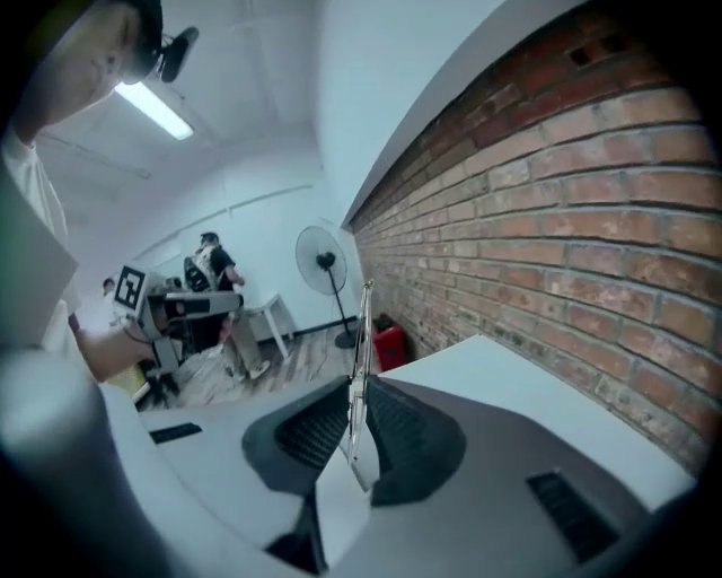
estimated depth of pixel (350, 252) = 226cm
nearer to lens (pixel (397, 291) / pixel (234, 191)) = pixel (397, 291)
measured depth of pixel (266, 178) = 189cm
